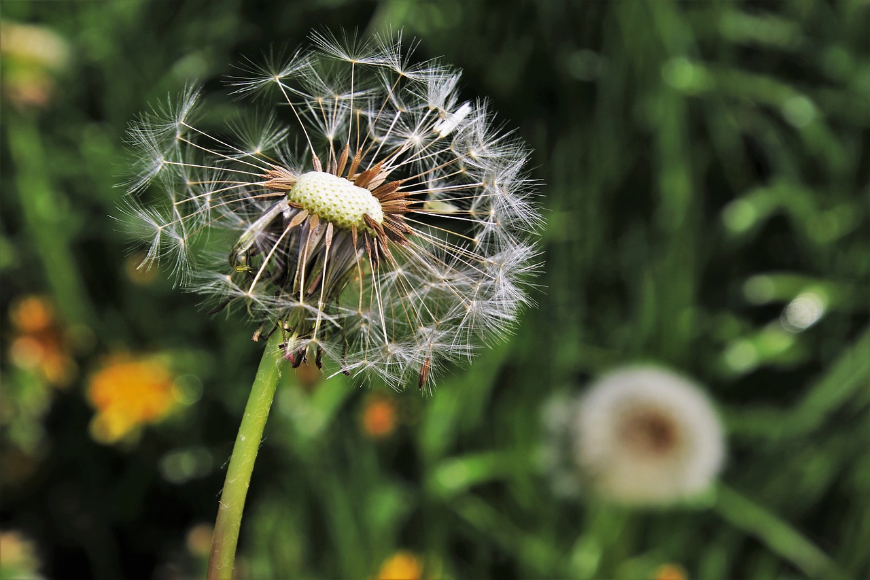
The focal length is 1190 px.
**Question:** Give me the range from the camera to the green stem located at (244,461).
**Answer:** 10.2 centimetres

